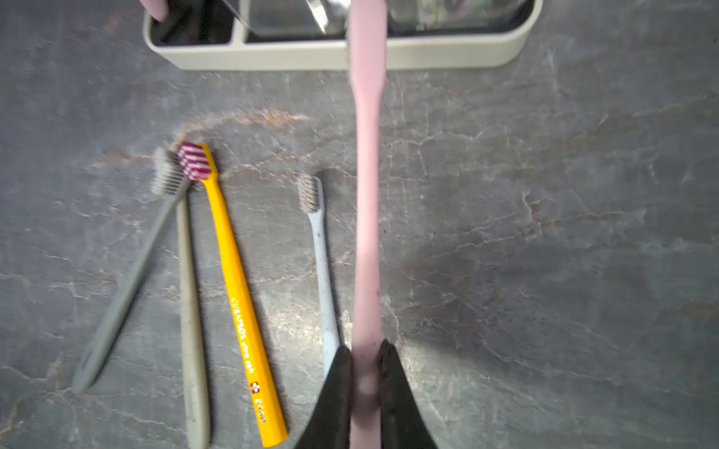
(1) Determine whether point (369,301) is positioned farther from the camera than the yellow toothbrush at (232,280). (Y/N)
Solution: N
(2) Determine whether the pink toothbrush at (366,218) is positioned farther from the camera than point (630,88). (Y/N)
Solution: N
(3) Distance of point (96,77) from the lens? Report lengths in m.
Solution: 0.201 m
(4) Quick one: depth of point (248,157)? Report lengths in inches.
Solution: 6.5 in
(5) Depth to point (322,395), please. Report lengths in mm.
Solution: 73 mm
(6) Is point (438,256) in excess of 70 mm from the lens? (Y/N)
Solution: Y
